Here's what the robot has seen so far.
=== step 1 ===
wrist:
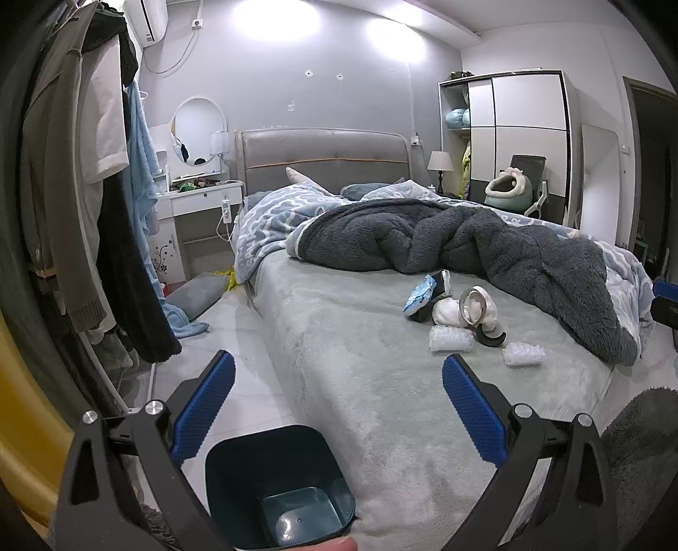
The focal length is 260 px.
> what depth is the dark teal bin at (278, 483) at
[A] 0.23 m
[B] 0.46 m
[B] 0.46 m
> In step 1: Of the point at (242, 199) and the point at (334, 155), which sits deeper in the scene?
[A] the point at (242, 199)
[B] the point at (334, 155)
[B] the point at (334, 155)
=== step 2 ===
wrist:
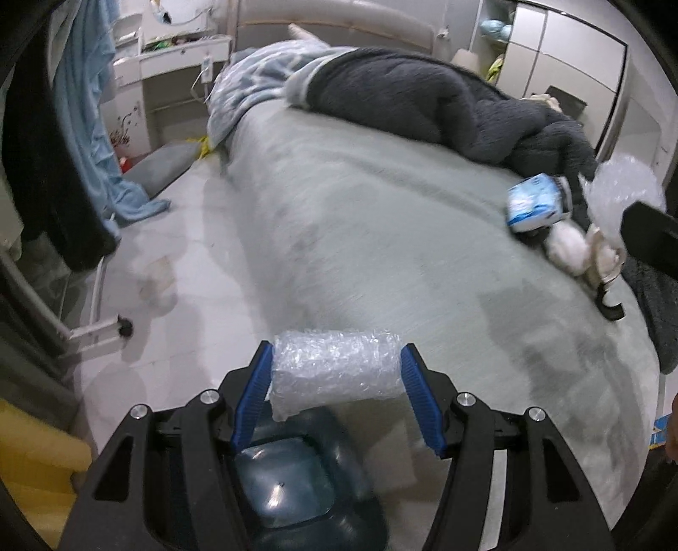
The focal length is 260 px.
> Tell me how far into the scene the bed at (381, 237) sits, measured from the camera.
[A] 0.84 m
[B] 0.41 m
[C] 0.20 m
[C] 0.20 m
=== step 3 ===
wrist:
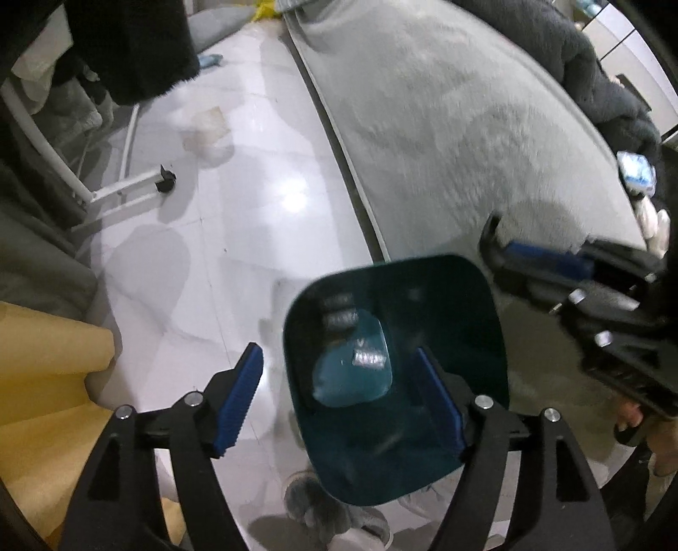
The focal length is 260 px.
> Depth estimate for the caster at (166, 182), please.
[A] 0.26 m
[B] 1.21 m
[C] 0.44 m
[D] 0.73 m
[C] 0.44 m
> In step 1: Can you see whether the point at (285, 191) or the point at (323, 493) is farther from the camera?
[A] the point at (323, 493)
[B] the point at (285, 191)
[B] the point at (285, 191)
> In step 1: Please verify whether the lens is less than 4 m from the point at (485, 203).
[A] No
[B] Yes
[B] Yes
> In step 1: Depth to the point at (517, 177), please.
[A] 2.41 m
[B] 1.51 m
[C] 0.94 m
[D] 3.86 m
[B] 1.51 m
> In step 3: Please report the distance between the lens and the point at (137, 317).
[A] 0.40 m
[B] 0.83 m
[A] 0.40 m
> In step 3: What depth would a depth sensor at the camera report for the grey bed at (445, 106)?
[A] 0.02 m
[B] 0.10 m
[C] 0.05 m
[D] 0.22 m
[D] 0.22 m
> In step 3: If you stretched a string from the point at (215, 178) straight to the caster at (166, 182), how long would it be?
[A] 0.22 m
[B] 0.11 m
[B] 0.11 m
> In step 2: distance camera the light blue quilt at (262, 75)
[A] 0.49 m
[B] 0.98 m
[A] 0.49 m
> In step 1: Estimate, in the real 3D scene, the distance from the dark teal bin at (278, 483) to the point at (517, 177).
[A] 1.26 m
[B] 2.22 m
[B] 2.22 m
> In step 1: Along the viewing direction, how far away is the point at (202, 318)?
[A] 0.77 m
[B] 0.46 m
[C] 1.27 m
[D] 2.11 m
[C] 1.27 m
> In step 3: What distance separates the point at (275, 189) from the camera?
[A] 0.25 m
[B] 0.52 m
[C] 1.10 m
[B] 0.52 m
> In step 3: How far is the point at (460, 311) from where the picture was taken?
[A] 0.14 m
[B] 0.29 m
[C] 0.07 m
[B] 0.29 m
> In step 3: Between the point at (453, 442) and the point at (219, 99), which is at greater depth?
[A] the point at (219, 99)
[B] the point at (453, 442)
[A] the point at (219, 99)
